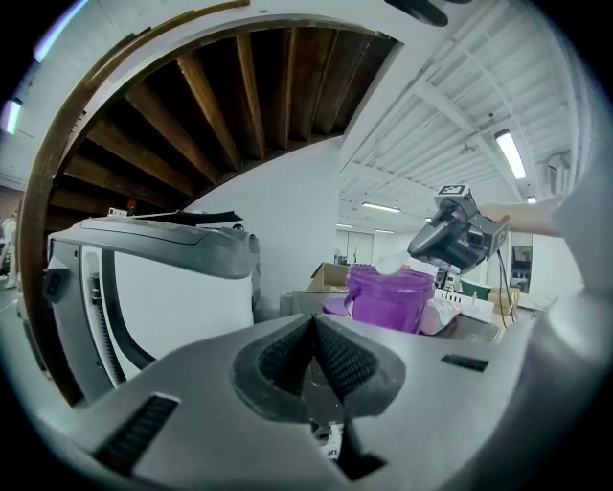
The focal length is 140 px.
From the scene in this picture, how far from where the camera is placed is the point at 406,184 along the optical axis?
2.60 metres

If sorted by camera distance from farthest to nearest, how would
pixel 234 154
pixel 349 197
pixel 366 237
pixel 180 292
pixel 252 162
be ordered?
pixel 366 237 → pixel 349 197 → pixel 252 162 → pixel 234 154 → pixel 180 292

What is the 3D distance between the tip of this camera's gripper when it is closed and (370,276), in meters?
0.13

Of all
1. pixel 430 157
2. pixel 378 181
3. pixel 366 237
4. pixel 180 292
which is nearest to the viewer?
pixel 180 292

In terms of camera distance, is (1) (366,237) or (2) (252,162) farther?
(1) (366,237)

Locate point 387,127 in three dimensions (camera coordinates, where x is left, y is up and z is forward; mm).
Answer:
(-975, 1468, 1378)

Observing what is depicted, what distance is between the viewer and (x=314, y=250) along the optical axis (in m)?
1.66

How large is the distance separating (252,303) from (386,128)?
7.372ft

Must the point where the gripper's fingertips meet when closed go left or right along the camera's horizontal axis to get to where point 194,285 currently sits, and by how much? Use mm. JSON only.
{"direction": "left", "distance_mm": 216}

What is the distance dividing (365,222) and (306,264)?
3.47 metres

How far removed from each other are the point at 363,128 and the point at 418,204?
331.5 cm

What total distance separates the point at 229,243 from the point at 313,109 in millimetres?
1376

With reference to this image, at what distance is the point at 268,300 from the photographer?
61.41 inches

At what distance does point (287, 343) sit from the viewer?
7.4 centimetres

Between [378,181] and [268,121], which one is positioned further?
[378,181]

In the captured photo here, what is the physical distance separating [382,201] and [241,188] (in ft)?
11.89

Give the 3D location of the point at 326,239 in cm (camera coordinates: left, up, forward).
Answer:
(-19.9, 6.3, 168.5)

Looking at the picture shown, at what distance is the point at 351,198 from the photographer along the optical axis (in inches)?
152.28

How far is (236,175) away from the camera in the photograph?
132.9 cm

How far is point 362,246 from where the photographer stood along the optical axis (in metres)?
4.87

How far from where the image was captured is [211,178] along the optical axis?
1181 mm

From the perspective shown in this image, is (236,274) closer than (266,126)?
Yes

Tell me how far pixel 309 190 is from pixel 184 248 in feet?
4.93

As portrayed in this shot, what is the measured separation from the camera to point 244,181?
137.7cm

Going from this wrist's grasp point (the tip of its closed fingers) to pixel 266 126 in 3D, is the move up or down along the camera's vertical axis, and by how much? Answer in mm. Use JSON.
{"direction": "up", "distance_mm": 1119}

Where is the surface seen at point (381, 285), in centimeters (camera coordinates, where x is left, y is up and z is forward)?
(-10.6, -6.0, 19.5)

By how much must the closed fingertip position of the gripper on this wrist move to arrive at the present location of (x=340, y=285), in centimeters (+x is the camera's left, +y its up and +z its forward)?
(-24.8, -28.0, 103.5)
